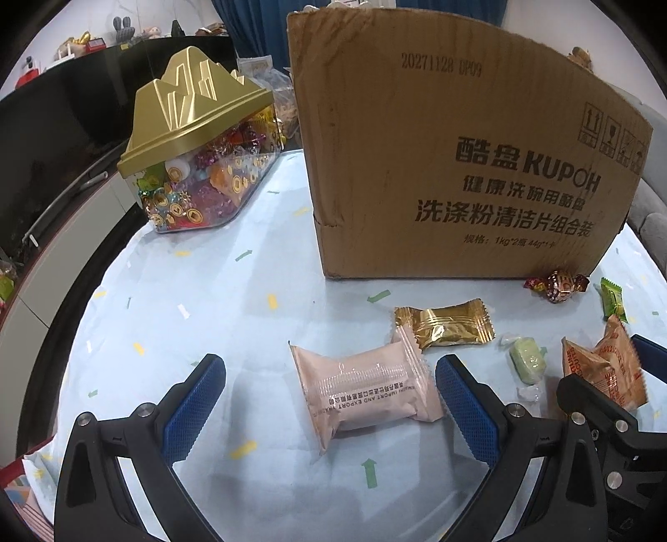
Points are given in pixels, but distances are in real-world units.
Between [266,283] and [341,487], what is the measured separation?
0.437 ft

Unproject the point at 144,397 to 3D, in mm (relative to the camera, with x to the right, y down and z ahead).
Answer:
(-119, 73, 120)

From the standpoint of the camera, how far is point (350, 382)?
98 mm

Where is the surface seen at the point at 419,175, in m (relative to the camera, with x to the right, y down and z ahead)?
(0.040, -0.048, 0.103)

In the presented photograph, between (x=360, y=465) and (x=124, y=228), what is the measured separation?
1.314 m

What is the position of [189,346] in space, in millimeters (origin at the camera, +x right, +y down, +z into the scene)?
(-91, 41, 144)

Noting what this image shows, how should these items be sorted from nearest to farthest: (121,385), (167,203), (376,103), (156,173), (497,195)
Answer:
(376,103)
(497,195)
(121,385)
(156,173)
(167,203)

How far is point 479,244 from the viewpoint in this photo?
0.425 ft

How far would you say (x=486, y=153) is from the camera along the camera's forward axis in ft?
0.289

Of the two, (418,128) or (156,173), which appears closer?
(418,128)

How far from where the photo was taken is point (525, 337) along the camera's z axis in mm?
123

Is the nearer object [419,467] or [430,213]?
[419,467]

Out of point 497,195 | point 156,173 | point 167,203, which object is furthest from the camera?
point 167,203

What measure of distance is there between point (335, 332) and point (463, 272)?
3.53 inches

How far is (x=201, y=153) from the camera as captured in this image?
6.99 inches

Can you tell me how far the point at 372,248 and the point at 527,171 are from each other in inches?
3.79

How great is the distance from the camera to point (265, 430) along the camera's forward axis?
0.357 feet

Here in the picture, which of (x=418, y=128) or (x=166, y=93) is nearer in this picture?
(x=418, y=128)

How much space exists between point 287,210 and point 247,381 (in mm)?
158

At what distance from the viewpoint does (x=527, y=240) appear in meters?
0.121

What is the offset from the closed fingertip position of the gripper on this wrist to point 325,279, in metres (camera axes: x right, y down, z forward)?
(-0.003, -0.037, 0.038)

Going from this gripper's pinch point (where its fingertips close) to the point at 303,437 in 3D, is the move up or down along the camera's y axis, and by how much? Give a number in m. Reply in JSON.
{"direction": "down", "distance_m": 0.039}

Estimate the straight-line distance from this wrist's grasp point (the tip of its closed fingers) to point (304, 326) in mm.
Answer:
24

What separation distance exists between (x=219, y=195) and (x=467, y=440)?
0.253 m

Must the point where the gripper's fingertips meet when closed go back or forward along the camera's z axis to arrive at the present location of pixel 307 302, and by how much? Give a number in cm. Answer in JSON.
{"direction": "forward", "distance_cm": 2.8}

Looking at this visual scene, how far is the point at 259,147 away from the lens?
0.267m

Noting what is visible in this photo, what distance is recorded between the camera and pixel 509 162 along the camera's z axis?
0.290 feet
